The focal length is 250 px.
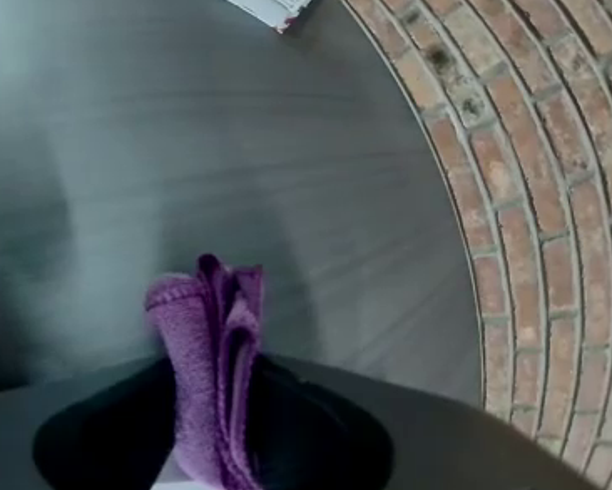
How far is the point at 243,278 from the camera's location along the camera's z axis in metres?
0.107

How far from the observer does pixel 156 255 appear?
15.0 cm

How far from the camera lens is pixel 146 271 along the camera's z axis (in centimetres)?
14.4

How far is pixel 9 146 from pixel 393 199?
396mm

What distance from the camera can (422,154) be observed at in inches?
16.30

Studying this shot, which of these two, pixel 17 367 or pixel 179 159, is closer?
pixel 17 367

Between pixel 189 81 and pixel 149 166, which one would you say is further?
pixel 189 81

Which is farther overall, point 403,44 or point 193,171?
point 403,44

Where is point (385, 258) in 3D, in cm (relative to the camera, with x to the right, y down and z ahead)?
(8.9, 1.5, 29.7)

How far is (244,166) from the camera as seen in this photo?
206 mm

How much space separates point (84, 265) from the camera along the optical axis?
4.66 inches

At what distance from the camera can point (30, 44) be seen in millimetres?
94

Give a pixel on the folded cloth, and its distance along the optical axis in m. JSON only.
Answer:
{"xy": [211, 370], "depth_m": 0.083}

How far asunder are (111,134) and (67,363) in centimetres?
17.0

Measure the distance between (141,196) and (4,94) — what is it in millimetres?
155

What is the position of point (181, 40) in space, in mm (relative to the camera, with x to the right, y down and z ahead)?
(-109, -211, 190)

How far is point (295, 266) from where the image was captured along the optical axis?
0.219 metres

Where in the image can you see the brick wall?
[550,112]

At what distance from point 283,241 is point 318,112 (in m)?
0.165
